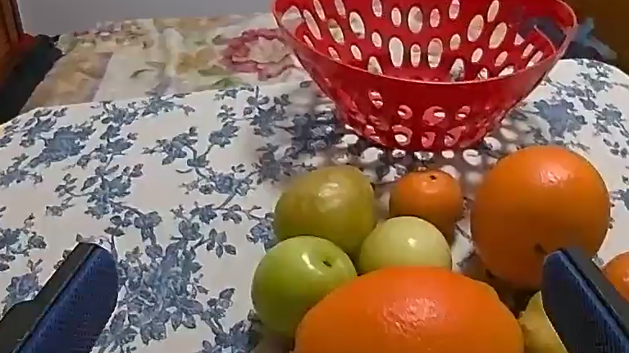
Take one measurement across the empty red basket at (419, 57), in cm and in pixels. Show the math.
Real size ≈ 17.0 cm
Edges: (300, 64), (549, 71)
Size in the image = √((549 - 300)² + (71 - 64)²) = 249 px
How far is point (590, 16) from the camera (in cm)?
185.2
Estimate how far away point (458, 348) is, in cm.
15.9
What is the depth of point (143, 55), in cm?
121.2
